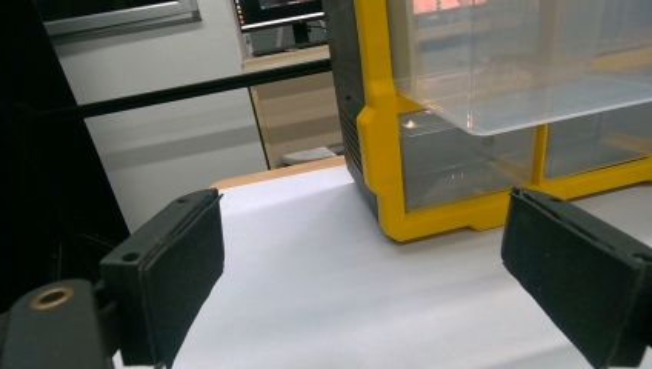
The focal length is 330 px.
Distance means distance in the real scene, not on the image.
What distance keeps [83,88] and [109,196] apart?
427 mm

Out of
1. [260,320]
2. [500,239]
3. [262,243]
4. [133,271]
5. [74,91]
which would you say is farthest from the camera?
[74,91]

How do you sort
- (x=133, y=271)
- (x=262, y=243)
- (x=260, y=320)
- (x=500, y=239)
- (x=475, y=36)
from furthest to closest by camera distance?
(x=262, y=243)
(x=500, y=239)
(x=260, y=320)
(x=475, y=36)
(x=133, y=271)

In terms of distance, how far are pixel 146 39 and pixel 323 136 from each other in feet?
2.505

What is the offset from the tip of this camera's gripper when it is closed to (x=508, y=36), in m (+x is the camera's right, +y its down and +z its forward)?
(0.067, -0.070, 0.027)

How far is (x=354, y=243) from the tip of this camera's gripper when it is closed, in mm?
178

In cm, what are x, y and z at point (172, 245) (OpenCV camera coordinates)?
(-3.3, 1.3, 7.2)

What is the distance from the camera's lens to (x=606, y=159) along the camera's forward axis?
285 millimetres

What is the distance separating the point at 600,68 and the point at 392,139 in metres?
0.114

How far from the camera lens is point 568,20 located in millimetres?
140

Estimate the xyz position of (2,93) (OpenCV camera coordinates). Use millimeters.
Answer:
(-897, -254, 919)

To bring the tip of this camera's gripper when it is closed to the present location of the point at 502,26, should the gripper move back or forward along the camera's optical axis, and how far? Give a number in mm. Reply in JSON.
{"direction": "forward", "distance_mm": 26}

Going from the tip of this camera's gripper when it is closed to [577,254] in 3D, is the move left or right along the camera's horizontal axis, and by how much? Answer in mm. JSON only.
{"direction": "right", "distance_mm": 45}

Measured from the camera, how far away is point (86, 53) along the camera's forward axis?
1.183m

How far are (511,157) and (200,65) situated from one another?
1250 mm

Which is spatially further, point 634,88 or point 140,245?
point 634,88

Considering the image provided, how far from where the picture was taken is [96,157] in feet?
3.588

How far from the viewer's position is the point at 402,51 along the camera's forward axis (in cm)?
20.1

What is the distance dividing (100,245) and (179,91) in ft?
1.856

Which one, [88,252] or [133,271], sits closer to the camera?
[133,271]

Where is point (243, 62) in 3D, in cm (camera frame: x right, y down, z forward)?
(-32.2, -47.6, 129.3)

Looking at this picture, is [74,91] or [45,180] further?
[74,91]

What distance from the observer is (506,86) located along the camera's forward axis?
14.4 cm

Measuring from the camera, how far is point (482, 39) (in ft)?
0.460

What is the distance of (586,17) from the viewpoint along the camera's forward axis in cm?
14.0

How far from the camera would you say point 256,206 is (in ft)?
1.260

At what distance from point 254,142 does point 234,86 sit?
15.20 inches
